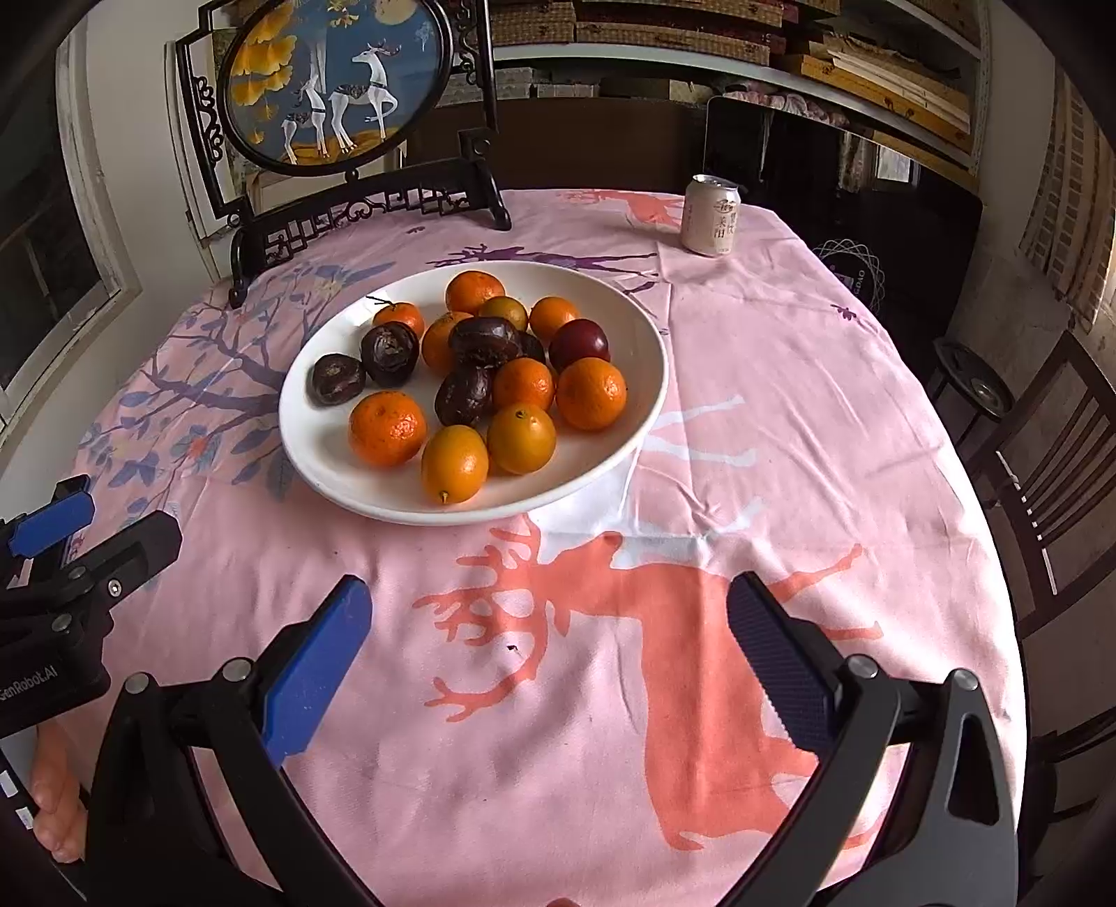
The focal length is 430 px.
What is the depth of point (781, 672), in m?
0.076
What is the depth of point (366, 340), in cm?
26.8
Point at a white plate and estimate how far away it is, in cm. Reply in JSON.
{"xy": [315, 432], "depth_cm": 24.4}
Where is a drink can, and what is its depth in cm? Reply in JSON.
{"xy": [711, 209], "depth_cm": 39.2}
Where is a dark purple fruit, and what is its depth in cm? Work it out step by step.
Location: (579, 338)
Edges: (549, 349), (606, 337)
Span in the image = √((606 - 549)² + (349 - 337)²) = 58 px
Real span ≈ 3.7 cm
Depth = focal length × real span / span in the image = 430 × 3.7 / 58 = 27.4 cm
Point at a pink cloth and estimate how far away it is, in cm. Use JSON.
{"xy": [552, 719], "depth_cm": 15.8}
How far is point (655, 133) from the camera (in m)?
0.874
